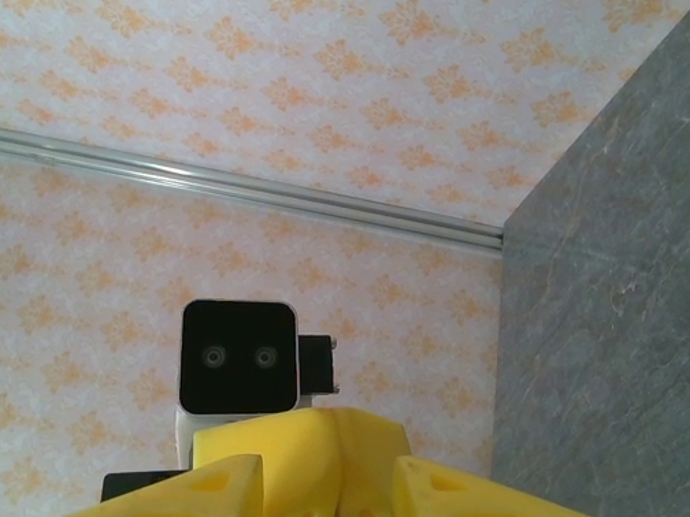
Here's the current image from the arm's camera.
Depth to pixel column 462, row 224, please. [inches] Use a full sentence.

Along the camera's viewing axis, pixel column 462, row 224 is 33.7 in out.

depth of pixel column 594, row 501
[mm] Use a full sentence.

From the viewpoint of this photo, pixel column 594, row 501 is 438 mm away.

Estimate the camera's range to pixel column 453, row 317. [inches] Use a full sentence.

Pixel column 453, row 317 has a depth from the camera of 32.4 in.

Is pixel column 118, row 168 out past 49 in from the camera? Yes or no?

no

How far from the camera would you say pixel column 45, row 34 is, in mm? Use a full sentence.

Looking through the camera, pixel column 45, row 34 is about 633 mm away.

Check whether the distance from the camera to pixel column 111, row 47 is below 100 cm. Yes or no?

yes

